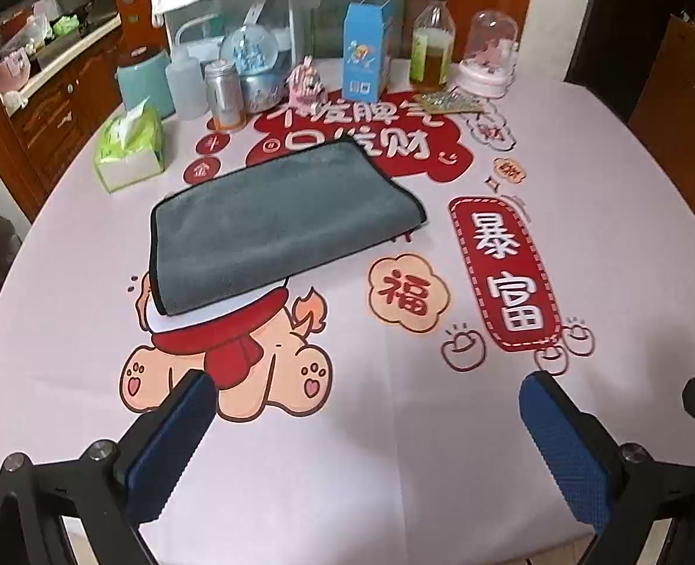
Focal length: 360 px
Checking: how far is the spot at (x=214, y=22) from my camera right now? A rough figure will do. 50cm
Give me the depth of the spot at (x=566, y=125). A rough figure will do. 57cm
How far away from the viewer does the spot at (x=377, y=503) sit? A rough figure will do. 25cm
I'm trying to tell which is farther from the camera, the spot at (x=437, y=91) or the spot at (x=441, y=349). the spot at (x=437, y=91)
If you measured straight from the spot at (x=441, y=349) to the spot at (x=377, y=503) with a ruler, what would you get? A rough figure will do. 15cm
Please report the distance between the lens and the spot at (x=539, y=344). A rough figure will do. 32cm
How far do you reckon the spot at (x=437, y=91) is from the spot at (x=214, y=22)? A rough figure will do. 44cm
